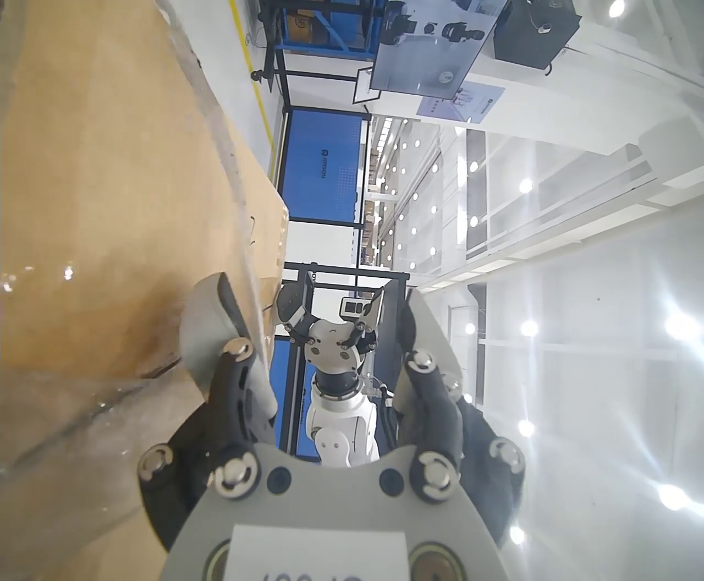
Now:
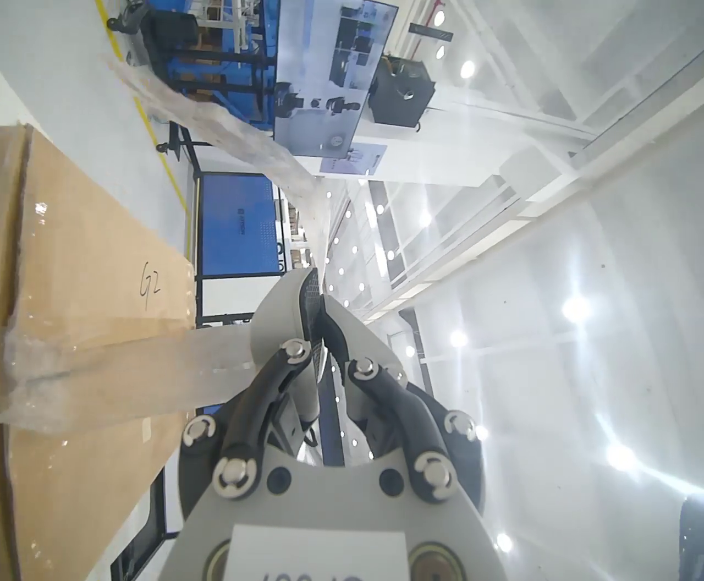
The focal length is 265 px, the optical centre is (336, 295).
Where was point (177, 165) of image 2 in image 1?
[269, 97]
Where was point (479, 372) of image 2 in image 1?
[545, 369]
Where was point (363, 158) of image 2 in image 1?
[471, 101]
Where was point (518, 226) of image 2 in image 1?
[644, 213]
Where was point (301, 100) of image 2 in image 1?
[414, 23]
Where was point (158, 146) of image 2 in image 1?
[253, 74]
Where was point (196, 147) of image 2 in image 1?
[289, 77]
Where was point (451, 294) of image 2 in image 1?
[536, 277]
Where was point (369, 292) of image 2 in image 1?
[440, 259]
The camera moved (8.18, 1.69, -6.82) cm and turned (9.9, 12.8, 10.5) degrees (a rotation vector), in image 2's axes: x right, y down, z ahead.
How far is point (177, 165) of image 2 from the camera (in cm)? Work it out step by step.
Match in image 1: (269, 97)
Lens distortion: too large to triangulate
Depth ≈ 279.4 cm
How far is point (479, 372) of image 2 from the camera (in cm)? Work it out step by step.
Match in image 1: (545, 369)
Lens distortion: too large to triangulate
Depth ≈ 470.1 cm
